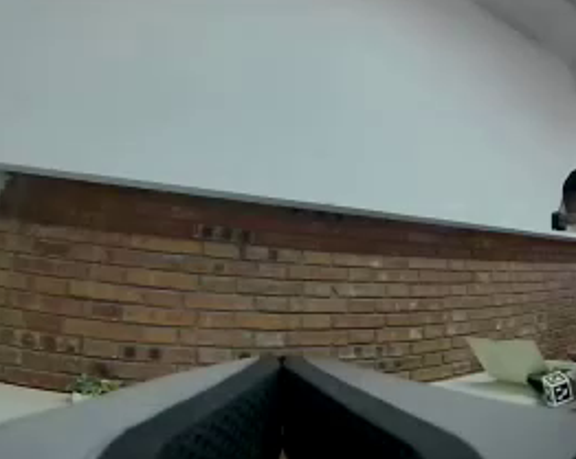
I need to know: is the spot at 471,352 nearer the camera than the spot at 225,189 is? nope
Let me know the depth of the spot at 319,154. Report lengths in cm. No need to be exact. 115
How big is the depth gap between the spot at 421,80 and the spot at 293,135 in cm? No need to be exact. 31
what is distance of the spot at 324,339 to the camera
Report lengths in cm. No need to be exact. 119
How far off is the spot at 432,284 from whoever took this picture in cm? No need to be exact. 140
